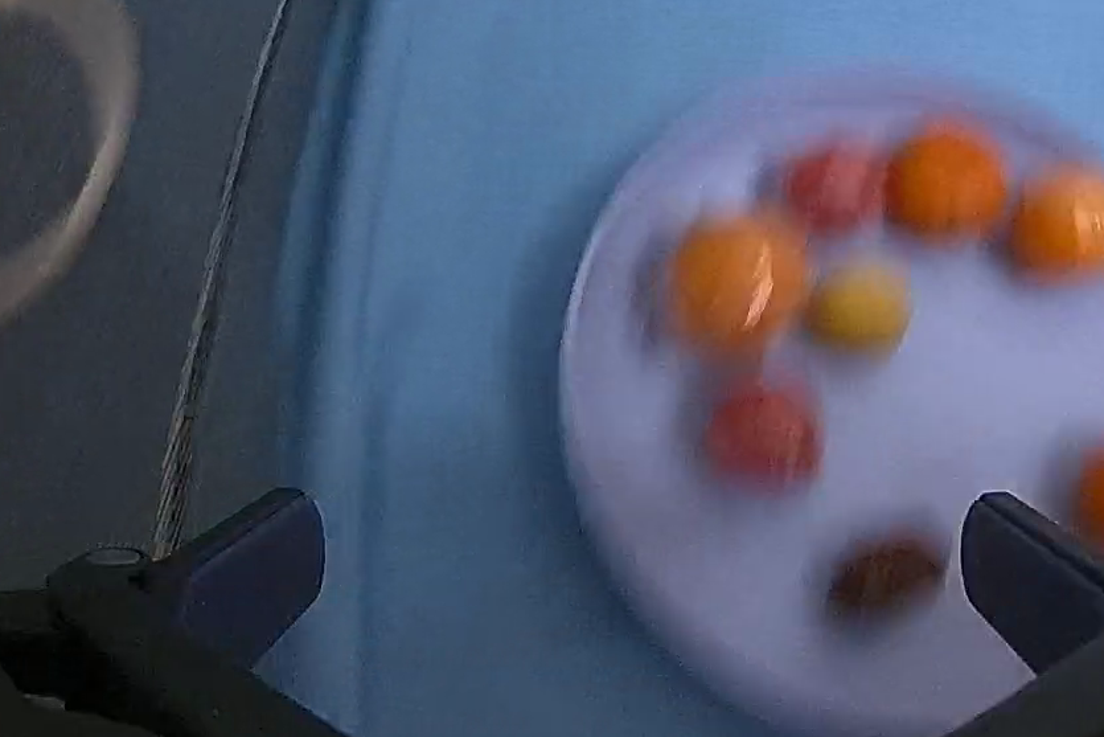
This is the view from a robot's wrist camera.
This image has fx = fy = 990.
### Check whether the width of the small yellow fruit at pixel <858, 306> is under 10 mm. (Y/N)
N.

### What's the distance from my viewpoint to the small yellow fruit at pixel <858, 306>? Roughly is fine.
About 268 mm.

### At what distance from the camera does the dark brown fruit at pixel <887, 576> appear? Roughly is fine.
About 234 mm.

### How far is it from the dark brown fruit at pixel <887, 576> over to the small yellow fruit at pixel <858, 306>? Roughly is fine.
About 75 mm.

